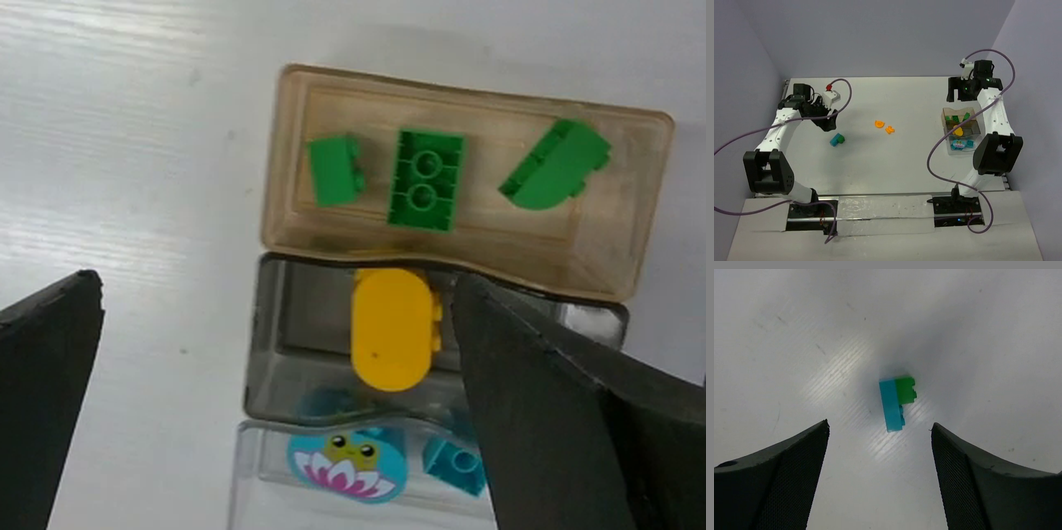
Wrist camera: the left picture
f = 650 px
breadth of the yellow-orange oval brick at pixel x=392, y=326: 42 mm
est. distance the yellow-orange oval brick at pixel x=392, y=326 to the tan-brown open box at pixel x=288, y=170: 95 mm
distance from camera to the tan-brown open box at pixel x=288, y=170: 336 mm
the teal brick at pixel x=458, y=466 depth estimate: 334 mm
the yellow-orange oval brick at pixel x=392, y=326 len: 62 mm
